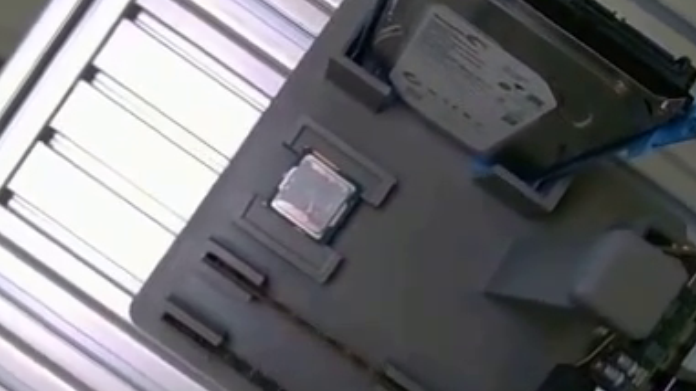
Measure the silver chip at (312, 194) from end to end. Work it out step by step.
True size ≈ 3.5 cm
Endpoints: (285, 175), (342, 216)
Size in the image = √((342 − 285)² + (216 − 175)²) = 70 px
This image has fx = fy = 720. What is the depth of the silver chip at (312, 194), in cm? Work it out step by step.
Depth = focal length × true size ÷ size in the image = 720 × 3.5 ÷ 70 = 36.0 cm
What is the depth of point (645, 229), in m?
0.335
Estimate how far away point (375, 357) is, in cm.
36.9
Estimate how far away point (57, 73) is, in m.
0.374
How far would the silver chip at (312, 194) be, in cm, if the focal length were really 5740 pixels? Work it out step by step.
Depth = focal length × true size ÷ size in the image = 5740 × 3.5 ÷ 70 = 287.0 cm
